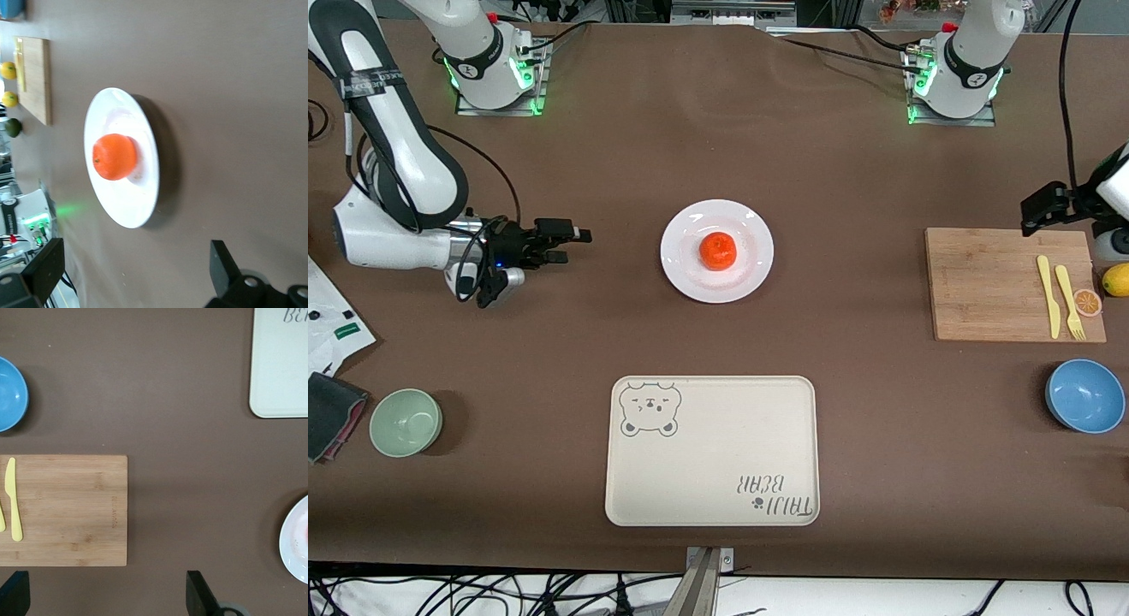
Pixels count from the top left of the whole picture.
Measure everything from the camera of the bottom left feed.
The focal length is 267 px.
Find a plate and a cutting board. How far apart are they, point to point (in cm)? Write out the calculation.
Plate: pixel (302, 538), depth ≈ 58.1 cm
Cutting board: pixel (47, 509), depth ≈ 54.4 cm
Difference across the image ≈ 55.2 cm
Depth difference = 58.1 − 54.4 = 3.7 cm
Straight-line distance = √(difference across the image² + depth difference²) = √(55.2² + 3.7²) = 55.3 cm
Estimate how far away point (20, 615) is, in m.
0.138
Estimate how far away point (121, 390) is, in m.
0.522
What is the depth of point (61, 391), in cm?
52.0
